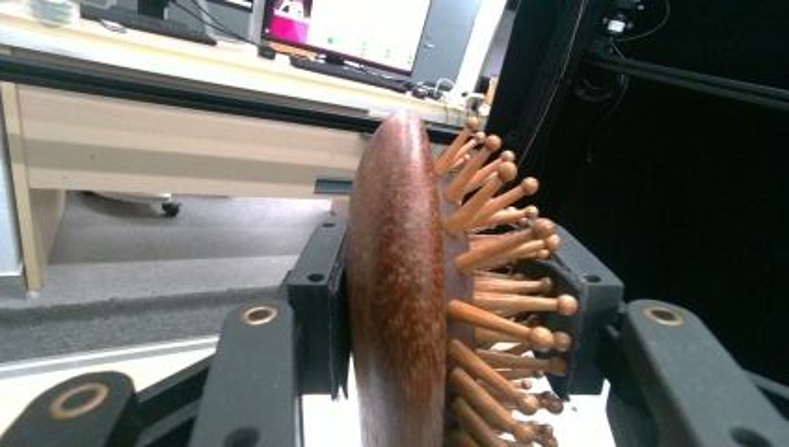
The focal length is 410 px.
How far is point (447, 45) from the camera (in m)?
4.438
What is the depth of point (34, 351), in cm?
98.9
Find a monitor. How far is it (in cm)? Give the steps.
Position in the image: (363, 32)
Opposite edges: (263, 37), (421, 37)
Apparent size = 421 − 263 = 158 px
Actual size ≈ 61.7 cm
Distance from the camera = focal length × actual size ÷ apparent size = 410 × 61.7 ÷ 158 = 160.1 cm
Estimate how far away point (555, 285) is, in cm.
8.8
